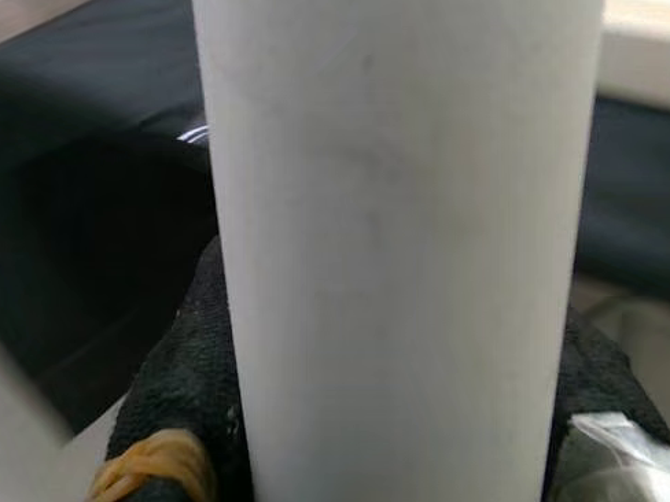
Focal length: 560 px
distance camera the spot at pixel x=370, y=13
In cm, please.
4.6
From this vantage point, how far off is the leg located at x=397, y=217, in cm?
5.3
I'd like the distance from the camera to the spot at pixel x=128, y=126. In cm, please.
28.7
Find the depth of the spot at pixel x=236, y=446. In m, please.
0.062
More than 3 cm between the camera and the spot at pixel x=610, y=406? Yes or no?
yes
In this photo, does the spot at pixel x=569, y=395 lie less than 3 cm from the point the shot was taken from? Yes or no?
no
